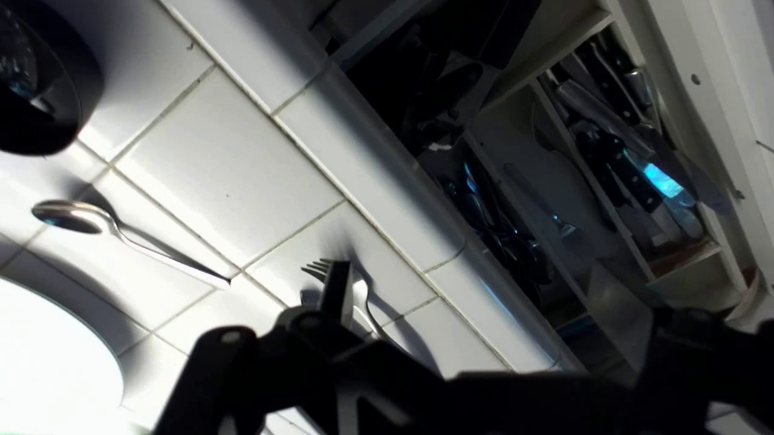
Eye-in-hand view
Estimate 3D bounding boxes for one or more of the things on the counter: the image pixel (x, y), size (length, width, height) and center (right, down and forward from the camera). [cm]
silver spoon: [80, 217], [12.5, 2.1, 2.3], [-16.4, 1.4, 30.2] cm

